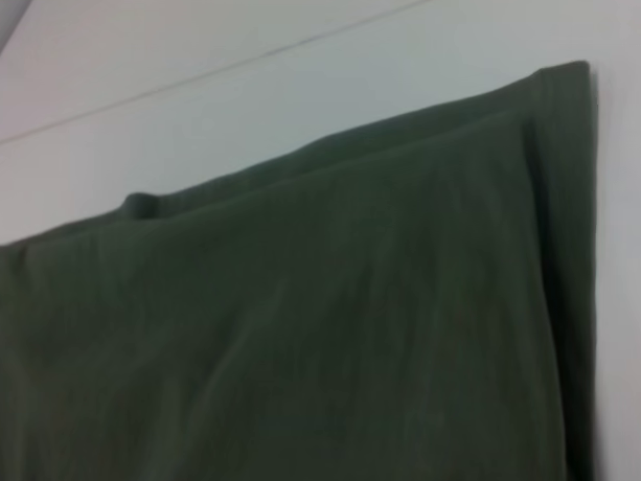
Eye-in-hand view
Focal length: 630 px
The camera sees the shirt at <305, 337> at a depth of 11.4 inches.
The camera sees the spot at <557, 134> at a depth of 11.0 inches.
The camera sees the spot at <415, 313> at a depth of 10.5 inches.
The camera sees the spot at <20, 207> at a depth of 23.0 inches.
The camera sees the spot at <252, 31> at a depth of 19.8 inches.
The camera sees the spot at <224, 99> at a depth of 18.7 inches.
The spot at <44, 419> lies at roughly 14.1 inches from the camera.
